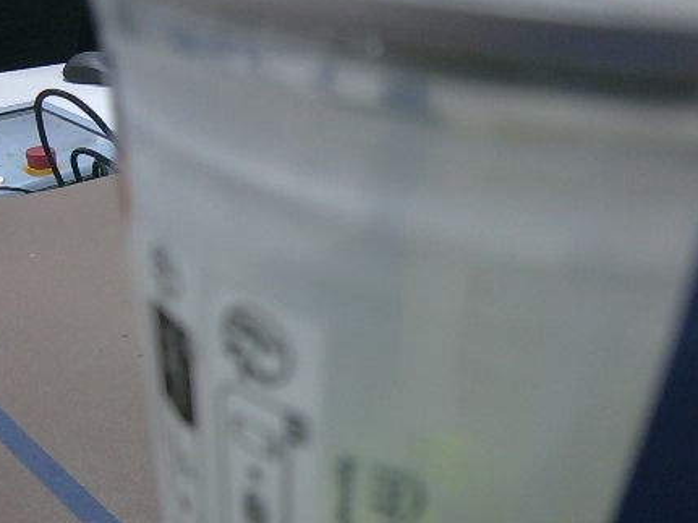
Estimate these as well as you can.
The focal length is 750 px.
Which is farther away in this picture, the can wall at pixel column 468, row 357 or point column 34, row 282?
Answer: point column 34, row 282
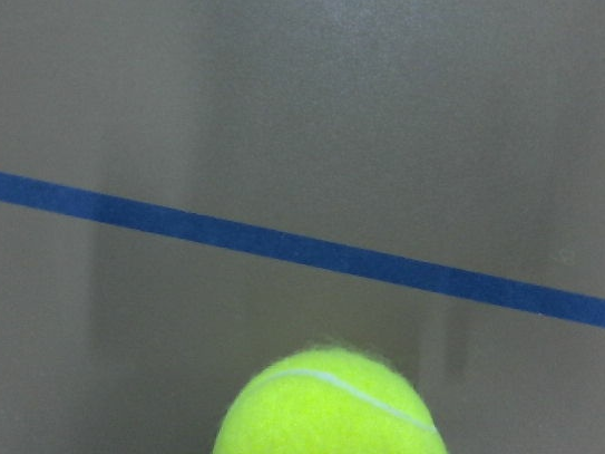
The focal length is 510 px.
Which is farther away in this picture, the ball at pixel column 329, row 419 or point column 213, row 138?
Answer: point column 213, row 138
